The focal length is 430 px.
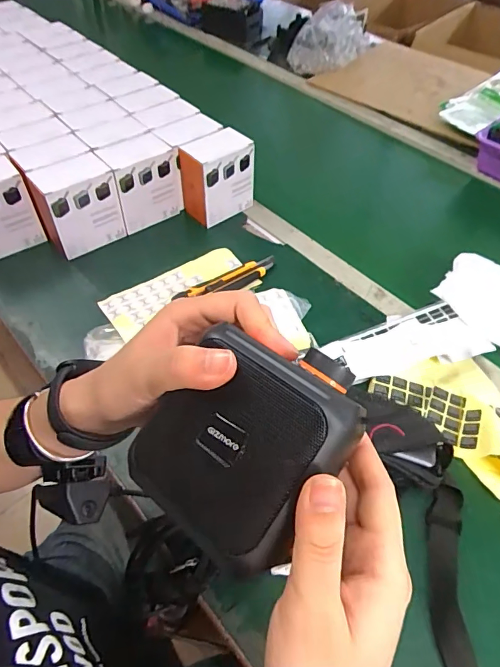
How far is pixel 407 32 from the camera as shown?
61.12 inches

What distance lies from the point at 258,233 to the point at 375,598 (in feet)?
1.970

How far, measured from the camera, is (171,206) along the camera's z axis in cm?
69.2

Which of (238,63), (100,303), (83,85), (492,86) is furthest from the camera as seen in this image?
(238,63)

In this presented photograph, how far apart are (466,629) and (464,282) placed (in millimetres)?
411

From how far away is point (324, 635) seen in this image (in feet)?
0.509

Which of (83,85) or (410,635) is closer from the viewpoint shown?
(410,635)

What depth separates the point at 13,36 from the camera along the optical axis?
2.836ft

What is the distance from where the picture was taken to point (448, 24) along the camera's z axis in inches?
65.43

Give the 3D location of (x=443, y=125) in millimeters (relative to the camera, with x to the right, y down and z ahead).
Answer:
(418, -449, 921)

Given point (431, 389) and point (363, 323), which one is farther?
point (363, 323)

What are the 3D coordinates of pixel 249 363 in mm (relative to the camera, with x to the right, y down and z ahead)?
(0, 13, 193)

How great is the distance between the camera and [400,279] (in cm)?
107.2

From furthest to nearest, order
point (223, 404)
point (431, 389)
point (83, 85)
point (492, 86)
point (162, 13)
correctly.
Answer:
point (162, 13) → point (492, 86) → point (83, 85) → point (431, 389) → point (223, 404)

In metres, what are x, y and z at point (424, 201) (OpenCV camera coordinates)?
(0.394, -0.298, 0.959)

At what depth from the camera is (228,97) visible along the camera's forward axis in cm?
137.5

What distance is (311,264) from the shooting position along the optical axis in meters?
0.647

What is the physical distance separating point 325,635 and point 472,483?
0.352 meters

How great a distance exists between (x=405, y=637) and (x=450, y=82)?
1.210 m

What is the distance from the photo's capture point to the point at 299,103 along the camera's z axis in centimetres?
113.6

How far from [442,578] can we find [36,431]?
1.232 ft

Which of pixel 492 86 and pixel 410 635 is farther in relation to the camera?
pixel 492 86

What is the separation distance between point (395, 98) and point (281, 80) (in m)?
0.309
